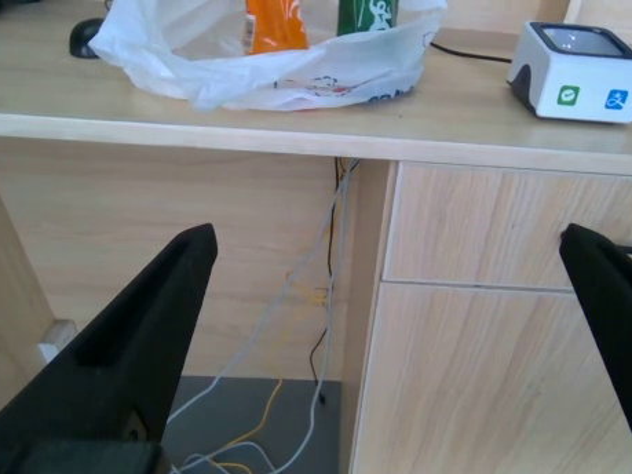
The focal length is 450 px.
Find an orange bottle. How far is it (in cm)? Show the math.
Location: (274, 33)
Opposite edges: (245, 27), (303, 27)
Span in the image = 303 − 245 = 58 px
True span ≈ 5.8 cm
Distance = focal length × true span / span in the image = 450 × 5.8 / 58 = 45.0 cm
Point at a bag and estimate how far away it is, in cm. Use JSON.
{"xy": [176, 61], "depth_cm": 31.3}
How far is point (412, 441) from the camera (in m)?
0.63
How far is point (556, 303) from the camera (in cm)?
48.5
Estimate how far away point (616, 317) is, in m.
0.11
